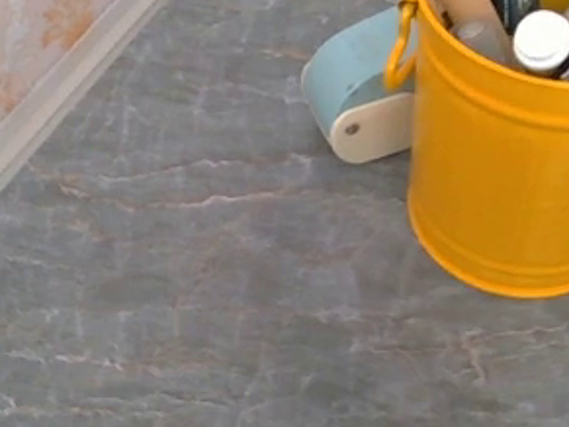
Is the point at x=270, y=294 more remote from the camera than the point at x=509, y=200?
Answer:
yes
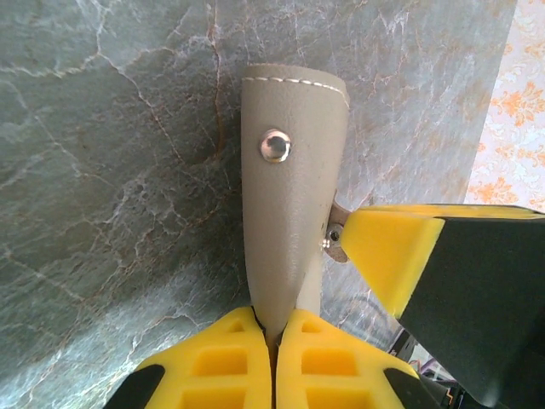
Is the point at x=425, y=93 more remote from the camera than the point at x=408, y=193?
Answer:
no
